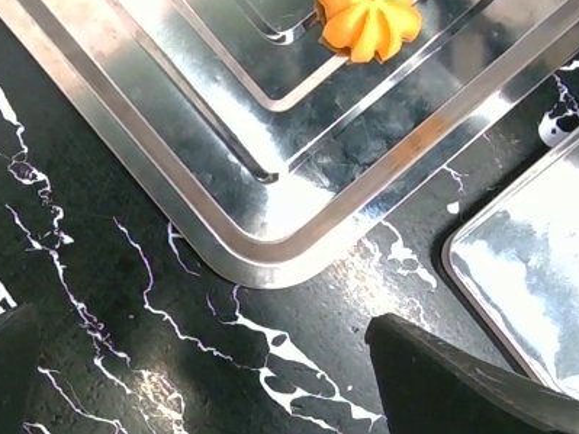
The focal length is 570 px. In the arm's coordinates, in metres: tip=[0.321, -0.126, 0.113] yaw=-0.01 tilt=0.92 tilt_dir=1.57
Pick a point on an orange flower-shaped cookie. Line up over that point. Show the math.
Orange flower-shaped cookie: at (366, 13)
Going straight down, the gripper lands at: (213, 312)
Gap right in the image ≈ 0.064 m
Gap up in the image ≈ 0.127 m
Image right, in the arm's axes = (cos(yaw), sin(yaw)) = (cos(-0.01), sin(-0.01)) = (1.000, -0.010)
Image up, in the arm's axes = (-sin(yaw), cos(yaw)) = (0.010, 1.000)
Move = gap right × image right + gap up × image up = 0.064 × (1.000, -0.010) + 0.127 × (0.010, 1.000) = (0.065, 0.126) m
Goal = tip + move = (0.321, -0.126) + (0.065, 0.126) = (0.386, 0.000) m
Distance to move = √(0.065² + 0.126²) = 0.142 m
Already lined up (within 0.02 m)? 0.142 ≥ 0.02, so no
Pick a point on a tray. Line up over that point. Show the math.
Tray: at (166, 10)
Going straight down, the gripper lands at: (213, 312)
Gap right in the image ≈ -0.022 m
Gap up in the image ≈ 0.134 m
Image right, in the arm's axes = (cos(yaw), sin(yaw)) = (cos(-0.01), sin(-0.01)) = (1.000, -0.010)
Image up, in the arm's axes = (-sin(yaw), cos(yaw)) = (0.010, 1.000)
Move = gap right × image right + gap up × image up = -0.022 × (1.000, -0.010) + 0.134 × (0.010, 1.000) = (-0.021, 0.134) m
Goal = tip + move = (0.321, -0.126) + (-0.021, 0.134) = (0.300, 0.008) m
Distance to move = √((-0.021)² + 0.134²) = 0.136 m
Already lined up (within 0.02 m)? 0.136 ≥ 0.02, so no
